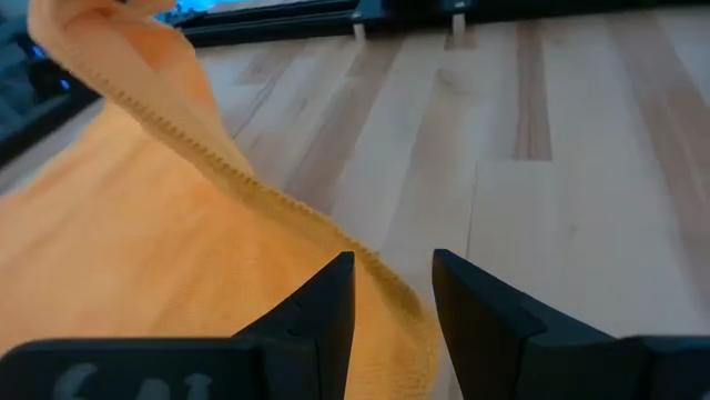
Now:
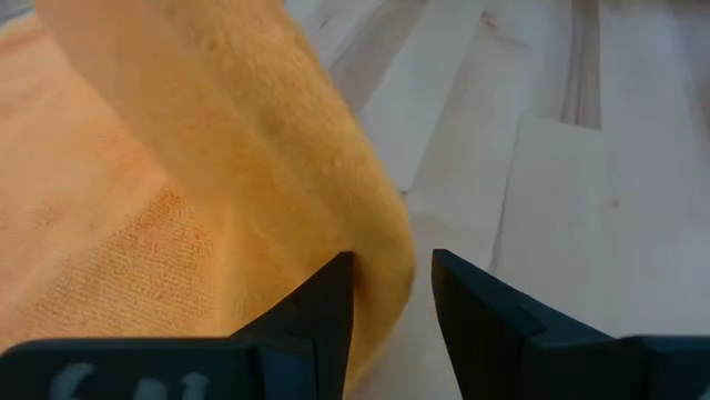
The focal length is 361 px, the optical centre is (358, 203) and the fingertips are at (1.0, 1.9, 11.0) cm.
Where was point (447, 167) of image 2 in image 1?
[414, 219]
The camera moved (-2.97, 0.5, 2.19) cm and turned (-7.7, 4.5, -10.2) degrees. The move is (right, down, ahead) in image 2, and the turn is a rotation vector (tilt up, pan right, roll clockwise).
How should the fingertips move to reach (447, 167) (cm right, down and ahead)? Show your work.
In image 1: (414, 219)
Lens distortion: small
With the camera's turn undone = (414, 219) rotated by (7.7, -4.5, 10.2) degrees = (386, 178)
Parallax in x = 386 − 447 = -61 px
Pixels from centre = 386 − 358 = 28 px
Depth = (focal length × move right − pixels from centre × move ahead) / parallax = (361 × (-2.97) − 28 × 2.19) / (-61) = (-1072.17 − 61.32) / (-61) = -1133.49 / (-61) = 18.6 cm
Right of the camera = (x − centre x) × depth / focal length = (447 − 358) × 18.6 / 361 = 4.6 cm
Down from the camera = (y − centre y) × depth / focal length = (167 − 203) × 18.6 / 361 = -1.9 cm
Offset = (right, down, depth) − fingertips = (4.6, -1.9, 18.6) − (1.0, 1.9, 11.0) = (3.6, -3.8, 7.6) cm
Between the fingers? no
